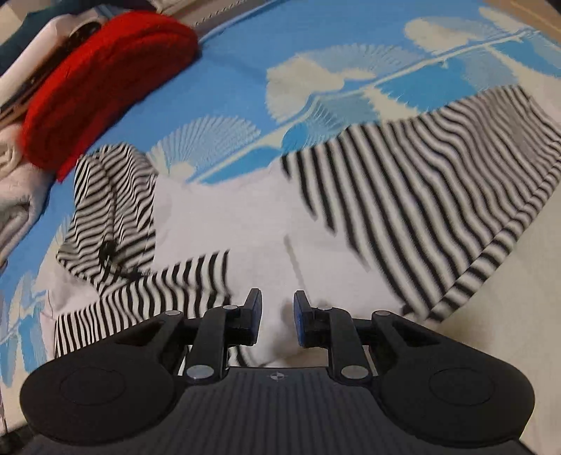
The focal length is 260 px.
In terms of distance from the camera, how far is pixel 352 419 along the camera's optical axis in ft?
0.14

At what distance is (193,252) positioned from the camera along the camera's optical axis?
0.26m

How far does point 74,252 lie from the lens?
323mm

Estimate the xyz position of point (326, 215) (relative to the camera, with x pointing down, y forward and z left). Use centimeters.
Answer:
(-1.6, 22.2, -4.1)

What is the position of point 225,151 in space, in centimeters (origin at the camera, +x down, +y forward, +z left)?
(-10.8, 32.7, 7.0)

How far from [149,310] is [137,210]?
0.14 m

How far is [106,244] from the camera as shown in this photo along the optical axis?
11.76 inches

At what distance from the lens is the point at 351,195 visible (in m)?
0.22

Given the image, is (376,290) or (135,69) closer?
(376,290)

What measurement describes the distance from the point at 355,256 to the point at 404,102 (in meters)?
0.21

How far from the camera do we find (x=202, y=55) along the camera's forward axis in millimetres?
548

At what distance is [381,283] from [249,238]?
0.12 meters

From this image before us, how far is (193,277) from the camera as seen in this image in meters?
0.25

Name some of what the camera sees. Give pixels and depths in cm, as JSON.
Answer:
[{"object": "thick red cloth", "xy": [105, 77], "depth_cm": 44.2}]

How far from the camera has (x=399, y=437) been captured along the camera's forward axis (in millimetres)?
34

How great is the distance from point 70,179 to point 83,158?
0.868ft

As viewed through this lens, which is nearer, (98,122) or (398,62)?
(398,62)

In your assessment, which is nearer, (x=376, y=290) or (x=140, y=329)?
(x=140, y=329)
